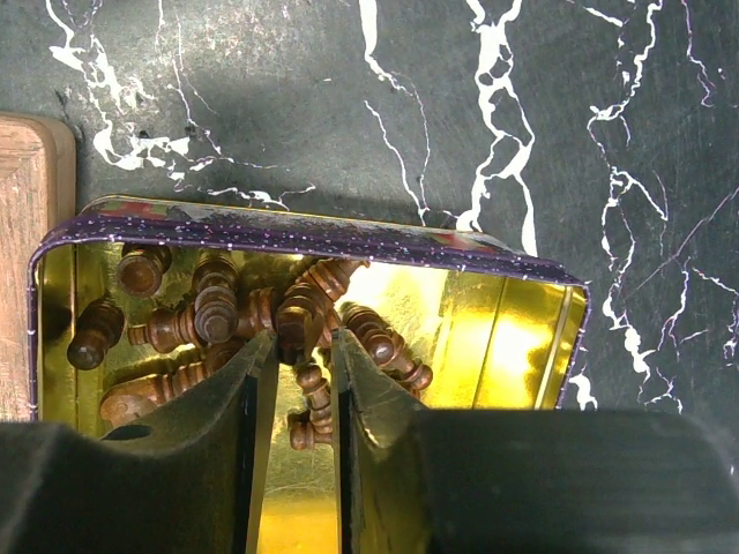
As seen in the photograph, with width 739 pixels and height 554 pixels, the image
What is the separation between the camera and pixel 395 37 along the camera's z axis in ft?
0.590

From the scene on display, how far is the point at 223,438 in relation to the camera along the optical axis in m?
0.086

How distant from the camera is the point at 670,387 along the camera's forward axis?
278mm

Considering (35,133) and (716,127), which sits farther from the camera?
(716,127)

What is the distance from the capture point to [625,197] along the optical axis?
0.231m

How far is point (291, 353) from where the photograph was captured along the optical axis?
0.152m

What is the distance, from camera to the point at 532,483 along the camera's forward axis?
0.032 m

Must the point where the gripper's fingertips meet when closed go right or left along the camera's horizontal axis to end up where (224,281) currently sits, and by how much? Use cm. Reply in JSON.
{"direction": "left", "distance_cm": 2.8}

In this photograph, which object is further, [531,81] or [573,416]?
[531,81]

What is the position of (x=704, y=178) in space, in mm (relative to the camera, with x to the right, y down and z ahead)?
(152, -45, 240)

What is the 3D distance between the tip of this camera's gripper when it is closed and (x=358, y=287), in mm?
58

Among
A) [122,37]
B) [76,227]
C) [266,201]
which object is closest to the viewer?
[76,227]

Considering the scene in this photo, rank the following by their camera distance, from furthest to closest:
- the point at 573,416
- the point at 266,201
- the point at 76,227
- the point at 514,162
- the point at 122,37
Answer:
the point at 514,162 → the point at 266,201 → the point at 122,37 → the point at 76,227 → the point at 573,416

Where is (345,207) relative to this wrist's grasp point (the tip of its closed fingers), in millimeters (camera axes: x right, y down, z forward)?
(11, -46, 46)

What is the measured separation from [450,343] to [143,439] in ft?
0.557

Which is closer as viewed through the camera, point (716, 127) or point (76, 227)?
point (76, 227)

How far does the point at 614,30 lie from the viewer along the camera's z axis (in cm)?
20.5

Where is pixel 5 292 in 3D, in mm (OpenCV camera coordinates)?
(-112, 5, 143)

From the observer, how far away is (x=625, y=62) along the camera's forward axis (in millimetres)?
210

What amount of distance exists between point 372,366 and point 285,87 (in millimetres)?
112

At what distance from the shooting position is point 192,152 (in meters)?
0.171

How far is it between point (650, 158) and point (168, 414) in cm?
22.7

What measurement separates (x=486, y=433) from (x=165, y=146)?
0.165 m

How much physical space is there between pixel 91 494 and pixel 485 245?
0.157m

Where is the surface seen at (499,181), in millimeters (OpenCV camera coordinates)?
(52, -39, 210)

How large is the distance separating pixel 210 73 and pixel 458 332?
0.143 metres

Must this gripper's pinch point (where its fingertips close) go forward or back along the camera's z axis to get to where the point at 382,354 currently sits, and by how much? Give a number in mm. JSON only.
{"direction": "forward", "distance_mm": 39}
